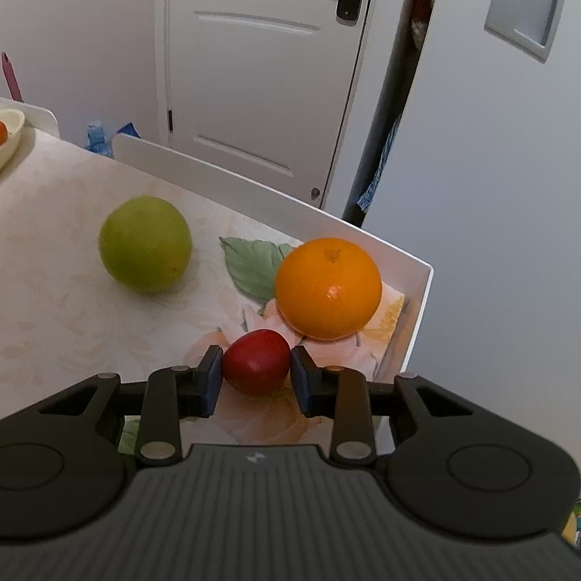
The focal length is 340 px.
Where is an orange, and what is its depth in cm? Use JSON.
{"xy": [328, 283], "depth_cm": 16.1}
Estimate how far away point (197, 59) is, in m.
1.070
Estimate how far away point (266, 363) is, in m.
0.122
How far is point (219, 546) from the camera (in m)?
0.036
